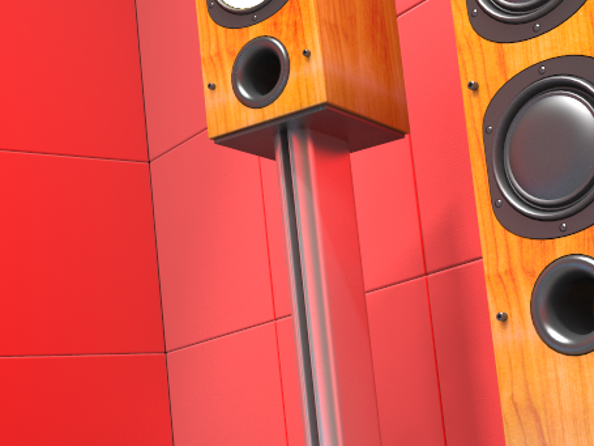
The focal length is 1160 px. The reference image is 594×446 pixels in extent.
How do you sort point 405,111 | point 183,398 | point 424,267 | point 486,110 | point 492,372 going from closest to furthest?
point 486,110
point 405,111
point 492,372
point 424,267
point 183,398

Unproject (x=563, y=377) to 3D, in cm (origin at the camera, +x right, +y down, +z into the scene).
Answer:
(27, 15, 115)

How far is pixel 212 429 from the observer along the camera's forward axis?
273 cm

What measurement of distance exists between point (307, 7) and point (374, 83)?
0.52ft

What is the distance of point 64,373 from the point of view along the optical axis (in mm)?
2755

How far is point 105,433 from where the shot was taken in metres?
2.78

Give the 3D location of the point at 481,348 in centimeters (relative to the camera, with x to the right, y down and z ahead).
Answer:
(32, 22, 202)

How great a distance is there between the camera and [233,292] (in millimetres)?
2680

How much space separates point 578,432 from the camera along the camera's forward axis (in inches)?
44.5

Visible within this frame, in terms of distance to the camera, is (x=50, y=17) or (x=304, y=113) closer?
(x=304, y=113)

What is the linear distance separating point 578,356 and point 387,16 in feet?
2.53

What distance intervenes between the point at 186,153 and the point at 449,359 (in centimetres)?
106

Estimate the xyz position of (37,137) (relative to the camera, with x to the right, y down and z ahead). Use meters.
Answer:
(-0.64, -0.21, 2.87)

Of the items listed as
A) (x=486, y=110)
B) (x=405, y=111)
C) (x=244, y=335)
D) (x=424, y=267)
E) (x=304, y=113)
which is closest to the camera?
(x=486, y=110)

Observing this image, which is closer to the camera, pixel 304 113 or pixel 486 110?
pixel 486 110

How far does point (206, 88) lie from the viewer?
5.51 feet

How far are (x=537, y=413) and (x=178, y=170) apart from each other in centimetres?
186

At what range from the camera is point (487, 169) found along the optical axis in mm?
1237

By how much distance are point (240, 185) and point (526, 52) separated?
150 centimetres

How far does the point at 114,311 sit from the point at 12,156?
45 centimetres

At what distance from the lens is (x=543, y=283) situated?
117 cm

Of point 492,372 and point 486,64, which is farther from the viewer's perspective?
point 492,372

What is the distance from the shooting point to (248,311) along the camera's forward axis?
262cm
